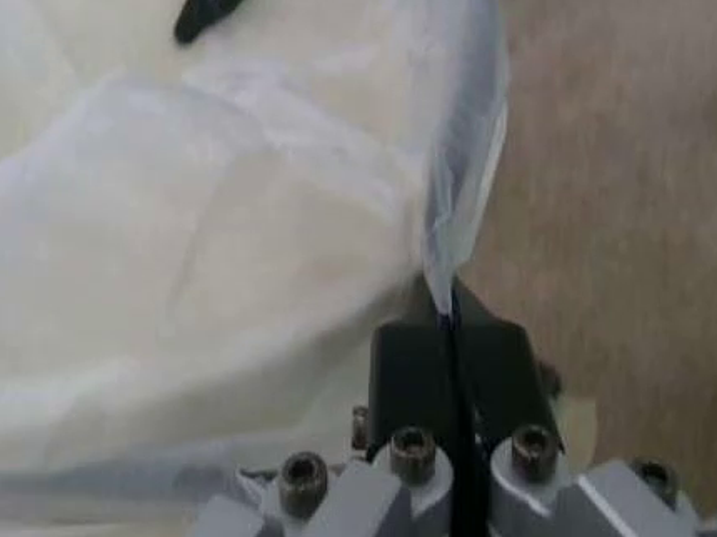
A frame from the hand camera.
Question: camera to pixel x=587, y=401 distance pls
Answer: ~0.458 meters

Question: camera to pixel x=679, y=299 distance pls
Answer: ~0.471 meters

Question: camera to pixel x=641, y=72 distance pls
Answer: ~0.636 meters

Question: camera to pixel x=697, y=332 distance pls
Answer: ~0.449 meters

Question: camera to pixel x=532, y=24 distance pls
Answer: ~0.770 meters

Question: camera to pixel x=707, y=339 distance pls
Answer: ~0.443 meters

